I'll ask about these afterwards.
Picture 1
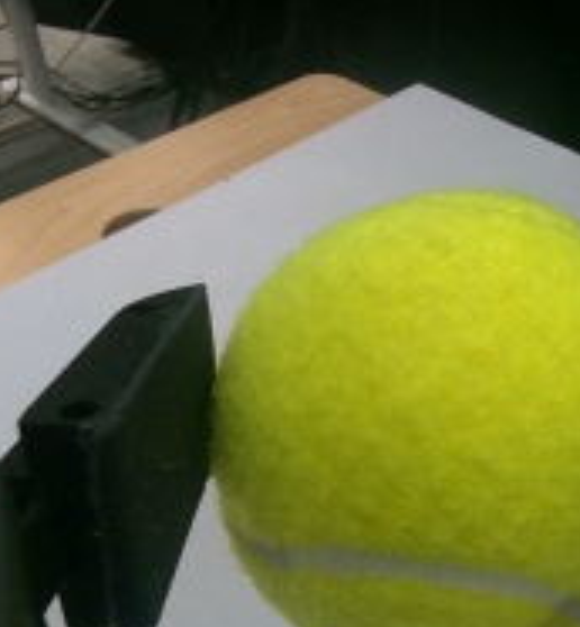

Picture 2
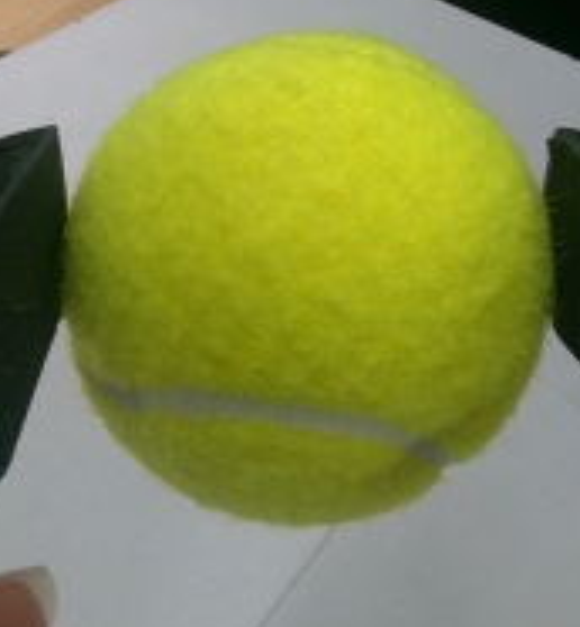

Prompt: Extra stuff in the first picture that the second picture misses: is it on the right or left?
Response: left

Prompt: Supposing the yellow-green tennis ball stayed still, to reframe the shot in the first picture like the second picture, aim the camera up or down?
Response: down

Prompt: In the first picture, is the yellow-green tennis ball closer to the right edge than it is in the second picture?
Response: yes

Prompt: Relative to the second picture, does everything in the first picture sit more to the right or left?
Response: right

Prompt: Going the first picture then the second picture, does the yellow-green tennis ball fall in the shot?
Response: no

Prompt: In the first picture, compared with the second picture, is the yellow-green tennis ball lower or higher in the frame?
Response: lower

